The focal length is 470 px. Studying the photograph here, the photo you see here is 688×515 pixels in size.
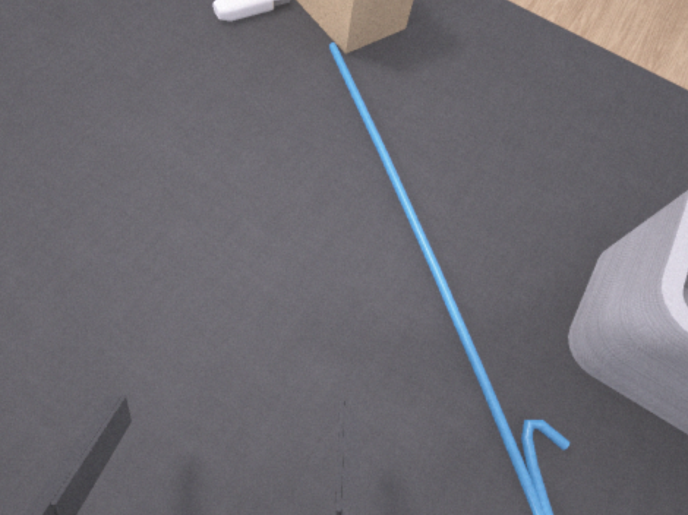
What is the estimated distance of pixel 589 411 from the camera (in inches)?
8.19

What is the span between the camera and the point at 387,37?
30.0cm

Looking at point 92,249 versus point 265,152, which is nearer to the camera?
point 92,249

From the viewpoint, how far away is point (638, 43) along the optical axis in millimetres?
1347

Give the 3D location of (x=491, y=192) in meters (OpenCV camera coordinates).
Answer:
(0.080, -0.035, 0.256)

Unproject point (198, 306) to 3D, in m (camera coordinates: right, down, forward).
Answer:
(-0.065, 0.022, 0.208)

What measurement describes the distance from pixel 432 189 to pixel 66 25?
0.754 feet

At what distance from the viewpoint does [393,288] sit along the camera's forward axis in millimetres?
223

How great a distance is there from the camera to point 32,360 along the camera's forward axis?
19.0 centimetres

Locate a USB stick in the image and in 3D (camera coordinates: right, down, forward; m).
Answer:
(249, 2), at (-0.057, -0.154, 0.285)

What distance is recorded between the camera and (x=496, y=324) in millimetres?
222

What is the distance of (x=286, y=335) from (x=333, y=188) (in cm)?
8.3

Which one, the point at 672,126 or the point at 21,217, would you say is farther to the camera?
the point at 672,126

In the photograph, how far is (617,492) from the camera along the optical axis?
19.4cm

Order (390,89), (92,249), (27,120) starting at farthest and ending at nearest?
(390,89), (27,120), (92,249)

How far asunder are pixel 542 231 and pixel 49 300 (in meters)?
0.239

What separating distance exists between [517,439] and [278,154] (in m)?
0.179

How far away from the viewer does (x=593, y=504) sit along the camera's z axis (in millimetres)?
191
